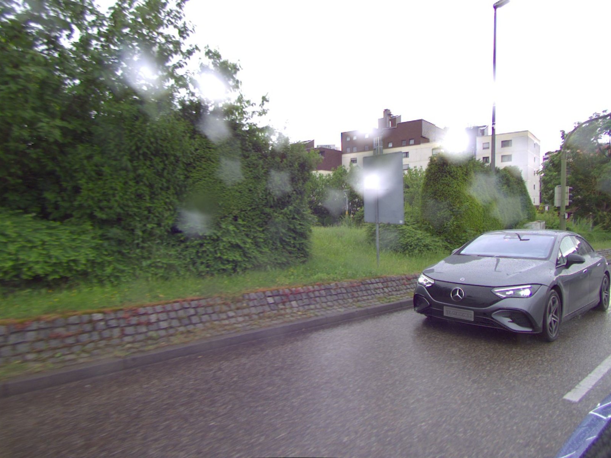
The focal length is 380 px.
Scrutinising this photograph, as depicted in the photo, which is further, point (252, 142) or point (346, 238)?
point (346, 238)

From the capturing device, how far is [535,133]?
75.3 metres

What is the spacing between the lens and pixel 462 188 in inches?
486

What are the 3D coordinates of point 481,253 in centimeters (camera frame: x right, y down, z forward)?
(296, 39, 644)

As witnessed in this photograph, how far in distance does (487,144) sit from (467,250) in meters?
78.2

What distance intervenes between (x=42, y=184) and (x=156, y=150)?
72.2 inches

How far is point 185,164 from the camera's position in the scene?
23.6 ft

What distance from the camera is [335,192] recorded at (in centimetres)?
6610

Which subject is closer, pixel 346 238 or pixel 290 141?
pixel 290 141

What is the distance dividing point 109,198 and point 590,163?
3442cm

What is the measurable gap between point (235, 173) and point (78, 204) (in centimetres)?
284

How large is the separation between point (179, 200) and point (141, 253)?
1218 millimetres

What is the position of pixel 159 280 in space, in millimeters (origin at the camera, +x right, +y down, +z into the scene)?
(-2366, 806, 6113)

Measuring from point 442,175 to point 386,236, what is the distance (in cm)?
260

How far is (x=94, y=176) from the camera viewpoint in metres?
5.92

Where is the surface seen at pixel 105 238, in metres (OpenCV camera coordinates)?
(-3.19, 0.15, 5.99)

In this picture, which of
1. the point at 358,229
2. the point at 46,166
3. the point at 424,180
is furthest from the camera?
the point at 358,229

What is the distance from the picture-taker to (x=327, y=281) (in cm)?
703

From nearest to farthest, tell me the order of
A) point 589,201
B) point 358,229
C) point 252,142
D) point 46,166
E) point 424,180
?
1. point 46,166
2. point 252,142
3. point 424,180
4. point 358,229
5. point 589,201

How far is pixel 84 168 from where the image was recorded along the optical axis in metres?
5.88

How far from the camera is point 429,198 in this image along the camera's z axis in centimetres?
1243

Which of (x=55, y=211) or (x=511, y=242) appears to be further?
(x=511, y=242)

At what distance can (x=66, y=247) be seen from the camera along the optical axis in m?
5.48
